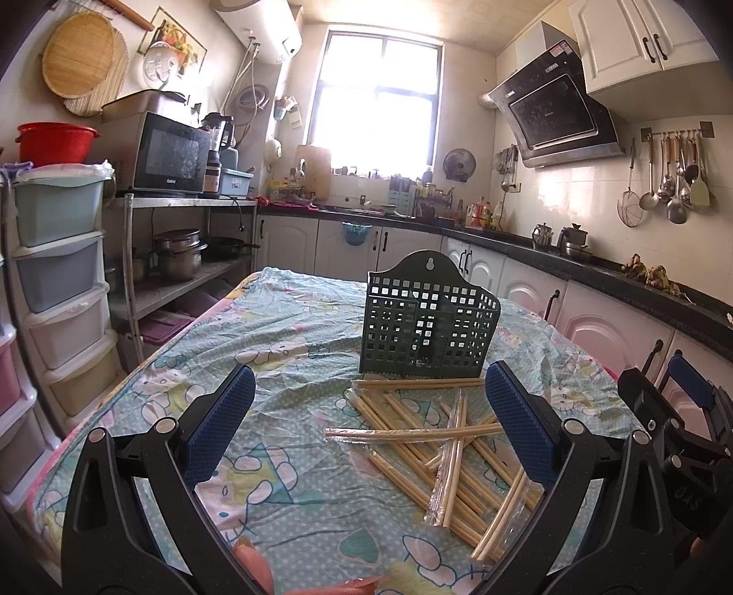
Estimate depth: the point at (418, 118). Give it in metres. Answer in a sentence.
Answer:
It's 2.16 m away.
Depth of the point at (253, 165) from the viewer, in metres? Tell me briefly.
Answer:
Roughly 1.85 m.
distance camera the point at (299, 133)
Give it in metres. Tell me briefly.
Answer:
Around 2.07 m.
